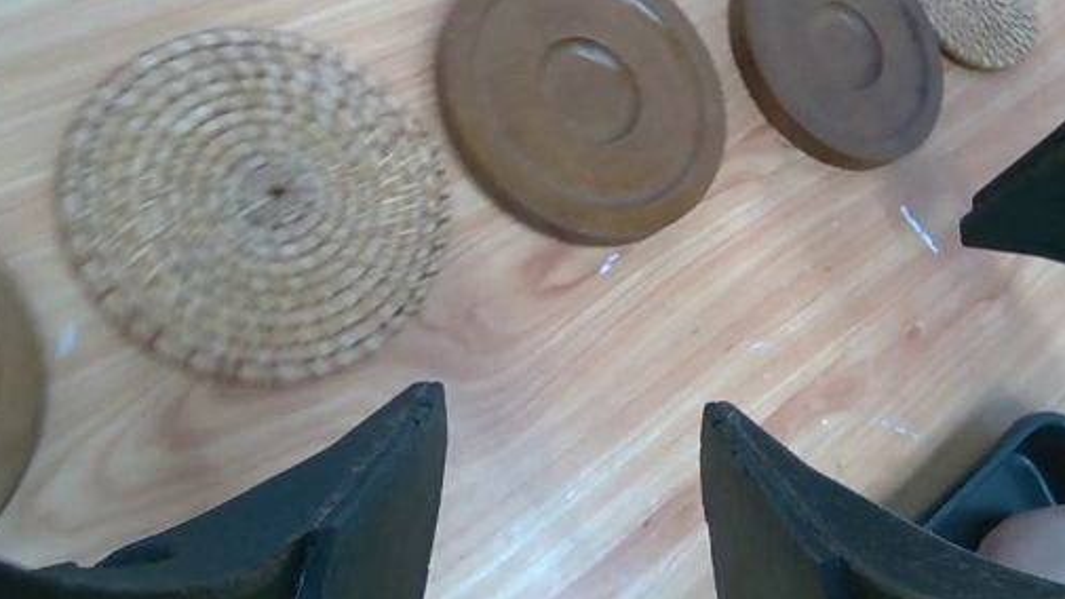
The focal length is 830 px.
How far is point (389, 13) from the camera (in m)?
0.273
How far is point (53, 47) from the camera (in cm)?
22.8
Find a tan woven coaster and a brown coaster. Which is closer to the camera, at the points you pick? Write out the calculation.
Tan woven coaster: pixel (254, 203), depth ~ 23.8 cm
Brown coaster: pixel (583, 104), depth ~ 28.9 cm
Compare the depths: 23.8 < 28.9
Closer: tan woven coaster
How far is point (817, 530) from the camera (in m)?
0.084
